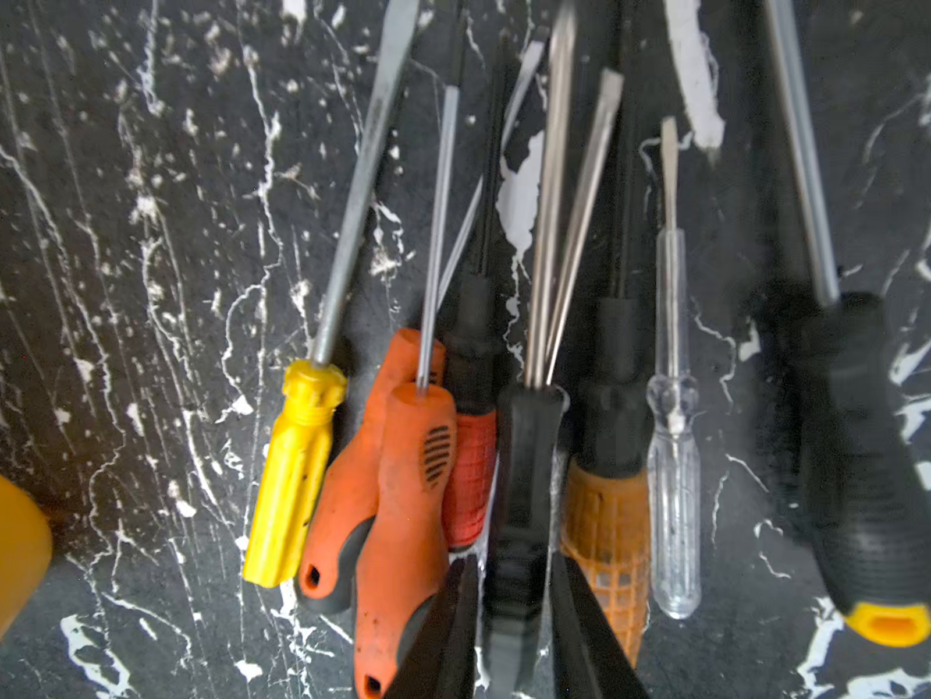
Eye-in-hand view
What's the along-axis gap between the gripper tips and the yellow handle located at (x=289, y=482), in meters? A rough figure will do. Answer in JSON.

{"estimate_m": 0.02}

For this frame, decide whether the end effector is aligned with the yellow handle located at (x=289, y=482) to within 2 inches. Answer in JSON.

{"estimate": false}

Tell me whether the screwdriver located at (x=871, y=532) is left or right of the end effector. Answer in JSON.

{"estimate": "right"}

